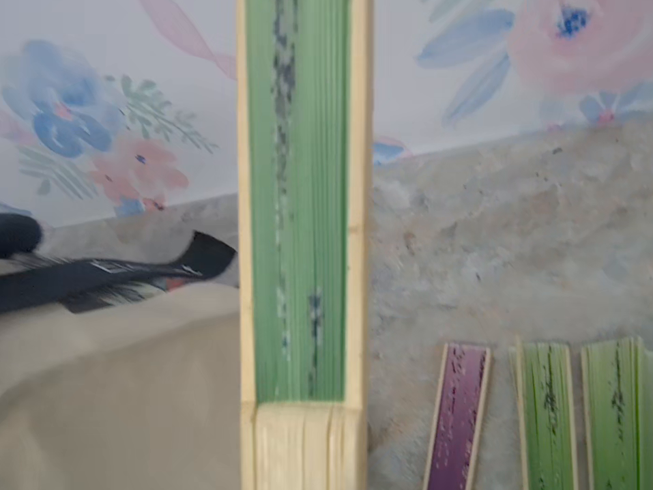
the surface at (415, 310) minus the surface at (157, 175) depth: -23.2 cm
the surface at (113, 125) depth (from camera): 59.5 cm
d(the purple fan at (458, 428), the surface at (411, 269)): 15.7 cm
